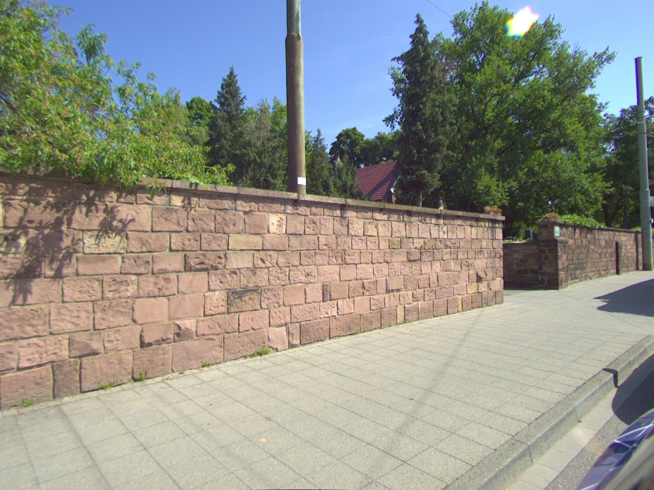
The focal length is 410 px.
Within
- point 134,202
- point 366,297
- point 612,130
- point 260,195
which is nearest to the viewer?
point 134,202

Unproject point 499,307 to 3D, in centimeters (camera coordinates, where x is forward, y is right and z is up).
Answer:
(883, 362, -127)

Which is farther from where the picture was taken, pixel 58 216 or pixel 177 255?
pixel 177 255

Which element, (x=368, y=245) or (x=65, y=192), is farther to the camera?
(x=368, y=245)

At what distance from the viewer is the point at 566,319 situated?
7566mm

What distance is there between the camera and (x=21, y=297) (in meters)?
3.22

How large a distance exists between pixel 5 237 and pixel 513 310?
8212mm

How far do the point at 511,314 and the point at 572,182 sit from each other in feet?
83.4

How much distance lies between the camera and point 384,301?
6516mm

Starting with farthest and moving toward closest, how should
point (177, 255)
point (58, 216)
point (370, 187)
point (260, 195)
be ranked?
point (370, 187) → point (260, 195) → point (177, 255) → point (58, 216)

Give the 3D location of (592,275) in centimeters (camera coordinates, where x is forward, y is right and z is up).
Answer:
(1566, 976, -108)

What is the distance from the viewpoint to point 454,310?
26.3 ft

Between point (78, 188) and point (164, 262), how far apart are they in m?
1.04

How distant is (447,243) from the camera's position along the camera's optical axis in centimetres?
793

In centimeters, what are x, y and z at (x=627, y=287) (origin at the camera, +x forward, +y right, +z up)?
(1301, 911, -125)

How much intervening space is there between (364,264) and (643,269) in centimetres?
2022

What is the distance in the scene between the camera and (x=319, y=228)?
559cm

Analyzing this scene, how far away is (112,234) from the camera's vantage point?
3.72 meters

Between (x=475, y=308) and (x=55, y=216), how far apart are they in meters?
7.63

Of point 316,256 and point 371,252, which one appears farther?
point 371,252

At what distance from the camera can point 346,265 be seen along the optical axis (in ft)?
19.5

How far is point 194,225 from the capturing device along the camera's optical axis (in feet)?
14.1

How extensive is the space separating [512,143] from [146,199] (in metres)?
35.0
